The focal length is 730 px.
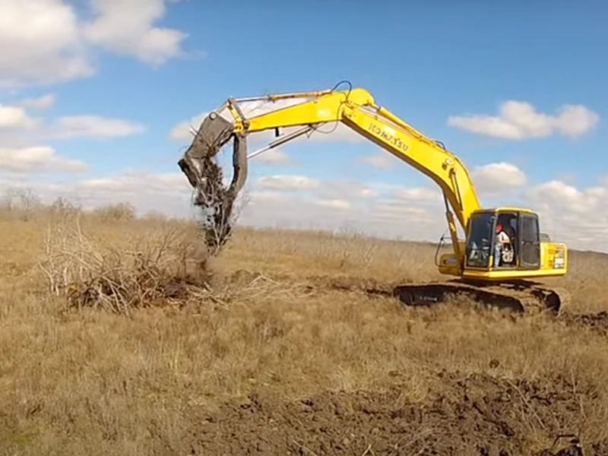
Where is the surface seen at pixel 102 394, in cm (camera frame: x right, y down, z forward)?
(-211, 174, 766)

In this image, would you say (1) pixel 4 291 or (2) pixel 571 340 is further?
(1) pixel 4 291

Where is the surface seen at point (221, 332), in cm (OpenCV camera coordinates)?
(-124, 157, 1105)

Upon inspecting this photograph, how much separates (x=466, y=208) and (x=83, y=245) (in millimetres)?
8078

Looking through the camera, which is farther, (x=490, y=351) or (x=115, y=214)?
(x=115, y=214)

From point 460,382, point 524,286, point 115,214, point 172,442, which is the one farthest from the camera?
point 115,214

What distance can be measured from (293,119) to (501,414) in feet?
26.5

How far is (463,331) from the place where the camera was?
41.0 feet

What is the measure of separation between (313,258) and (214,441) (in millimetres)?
25296

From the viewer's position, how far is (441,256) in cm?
1653

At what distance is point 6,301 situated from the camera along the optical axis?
13.8 m

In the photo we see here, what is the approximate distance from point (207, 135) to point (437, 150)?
18.5 ft

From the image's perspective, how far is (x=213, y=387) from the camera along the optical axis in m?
8.28

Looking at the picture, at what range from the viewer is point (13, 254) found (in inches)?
1115

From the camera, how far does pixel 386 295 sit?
59.7 feet

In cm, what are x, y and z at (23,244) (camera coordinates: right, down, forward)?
(-1322, 77, 3466)

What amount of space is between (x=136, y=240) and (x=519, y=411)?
31.1ft

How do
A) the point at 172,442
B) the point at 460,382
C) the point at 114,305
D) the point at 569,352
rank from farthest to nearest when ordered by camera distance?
the point at 114,305, the point at 569,352, the point at 460,382, the point at 172,442

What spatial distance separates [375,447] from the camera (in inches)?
252

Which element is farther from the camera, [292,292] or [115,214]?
[115,214]

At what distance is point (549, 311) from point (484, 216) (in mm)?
2370

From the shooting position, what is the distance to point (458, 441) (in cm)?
657

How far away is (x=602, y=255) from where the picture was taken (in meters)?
58.2
